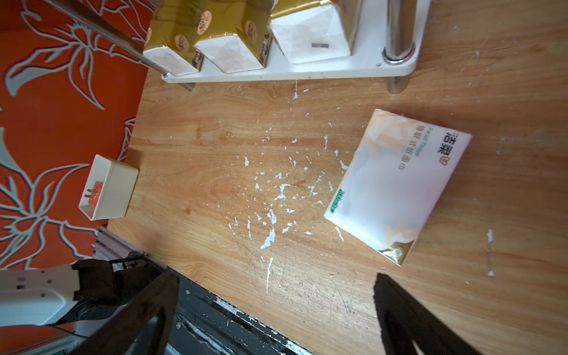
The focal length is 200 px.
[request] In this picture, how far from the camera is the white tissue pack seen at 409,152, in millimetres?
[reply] 202 millimetres.
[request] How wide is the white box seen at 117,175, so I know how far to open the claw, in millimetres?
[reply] 122 millimetres.
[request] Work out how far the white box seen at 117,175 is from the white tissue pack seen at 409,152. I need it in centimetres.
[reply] 64.0 centimetres.
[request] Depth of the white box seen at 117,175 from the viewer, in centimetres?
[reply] 52.0 centimetres.
